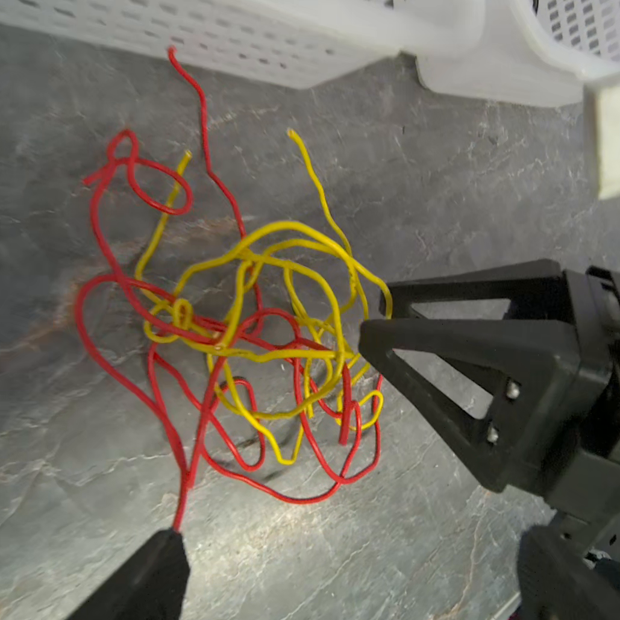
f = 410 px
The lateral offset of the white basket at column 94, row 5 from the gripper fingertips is 92 millimeters to the left.
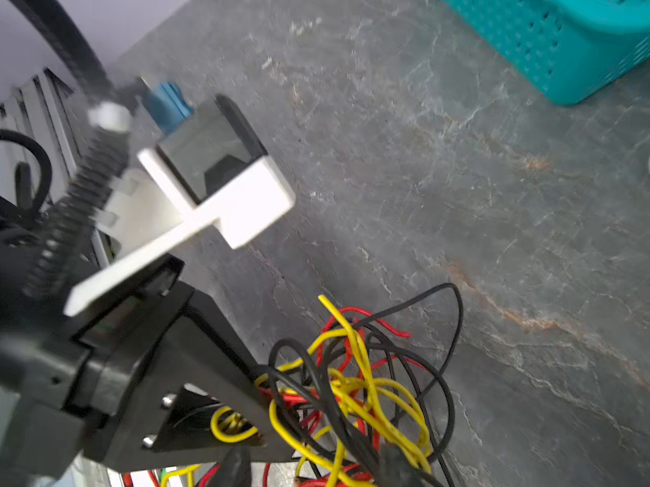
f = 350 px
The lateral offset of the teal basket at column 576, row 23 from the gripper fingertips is 137 millimeters to the right.
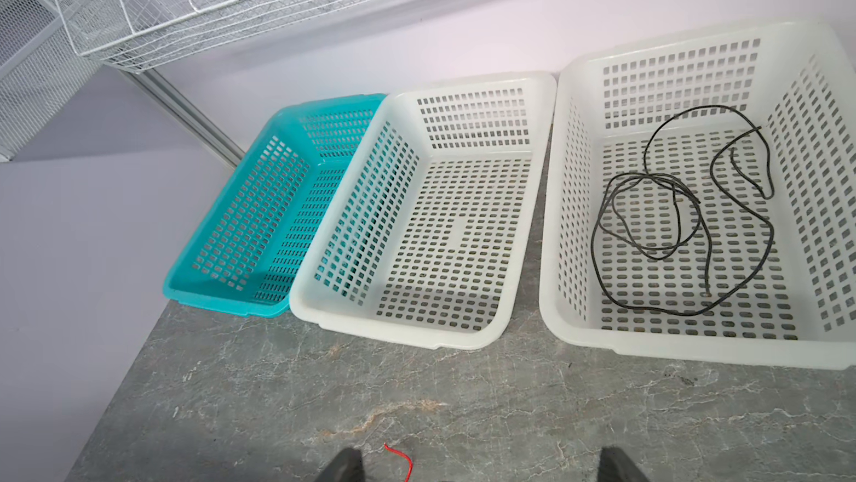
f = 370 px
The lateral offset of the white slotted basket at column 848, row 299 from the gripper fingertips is 302 millimeters to the right.
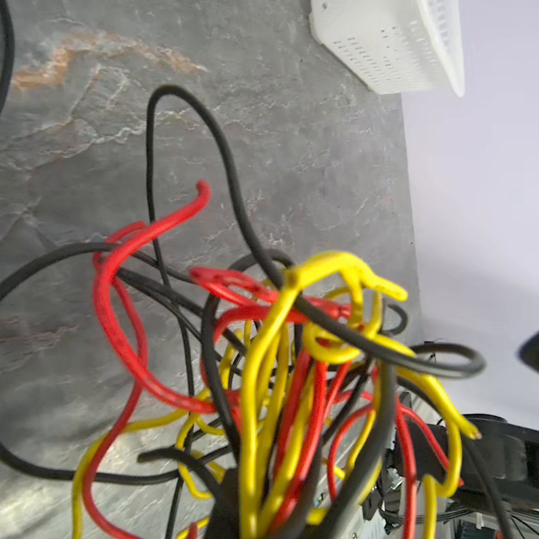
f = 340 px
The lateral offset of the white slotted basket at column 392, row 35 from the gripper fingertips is 130 millimeters to the right.
